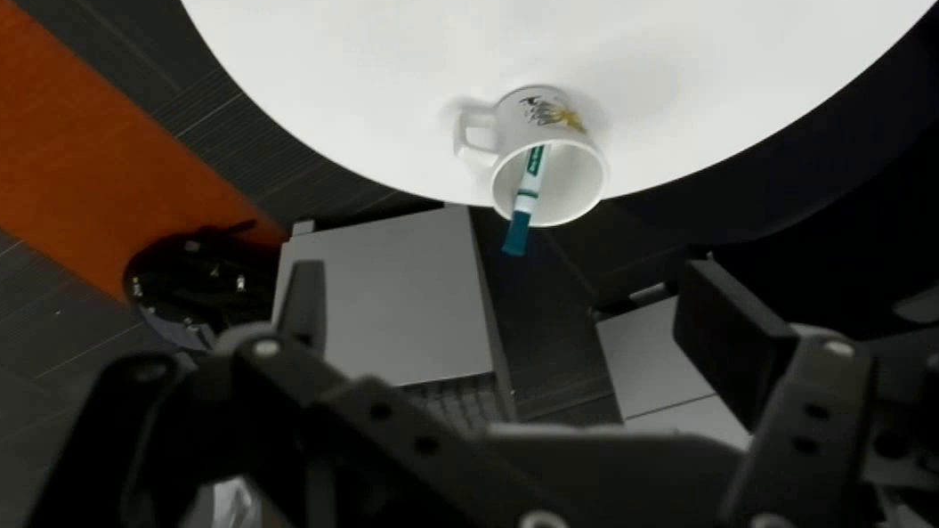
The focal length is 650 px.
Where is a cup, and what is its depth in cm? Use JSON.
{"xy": [523, 117], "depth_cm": 52.1}
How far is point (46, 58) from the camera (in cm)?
139.2
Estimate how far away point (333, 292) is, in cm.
148.7
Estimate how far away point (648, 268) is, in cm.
189.5
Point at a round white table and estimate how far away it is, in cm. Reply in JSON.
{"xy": [379, 20], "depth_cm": 51.7}
